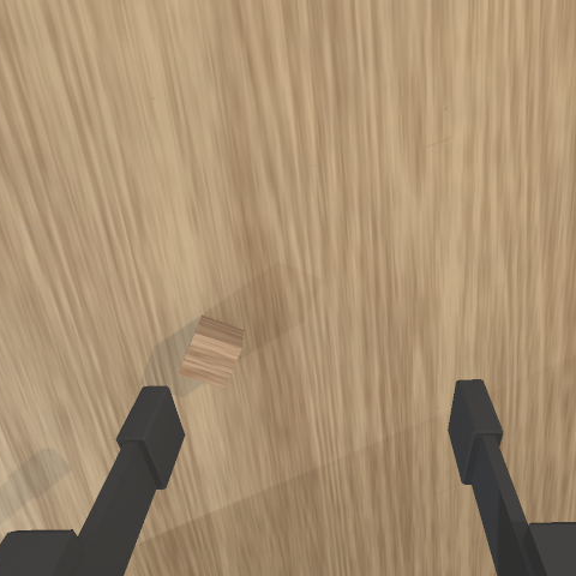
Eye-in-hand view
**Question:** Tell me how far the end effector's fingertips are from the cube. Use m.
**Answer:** 0.161m

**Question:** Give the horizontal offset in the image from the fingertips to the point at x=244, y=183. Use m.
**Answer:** 0.053m left

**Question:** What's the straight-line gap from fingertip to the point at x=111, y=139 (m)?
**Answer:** 0.219m

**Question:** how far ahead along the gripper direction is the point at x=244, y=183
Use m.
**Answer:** 0.179m

